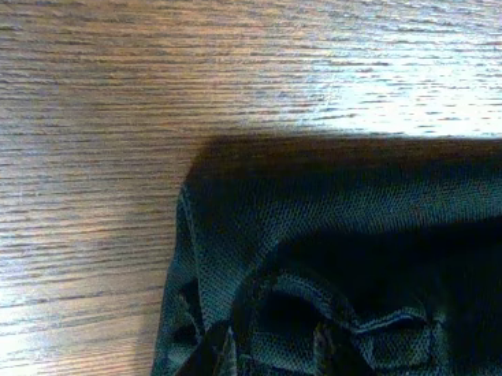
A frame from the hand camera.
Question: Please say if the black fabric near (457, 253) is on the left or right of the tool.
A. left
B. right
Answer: B.

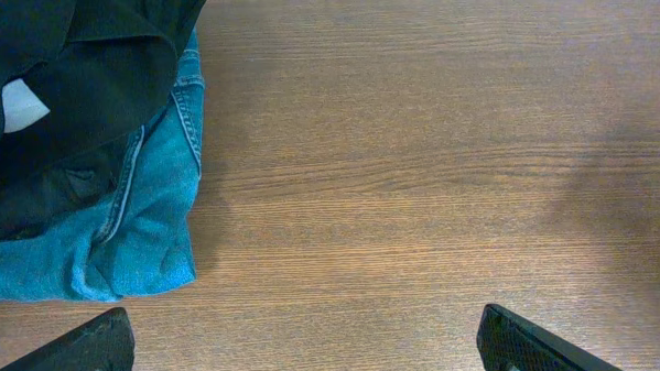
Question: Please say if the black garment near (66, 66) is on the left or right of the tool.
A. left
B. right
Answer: A.

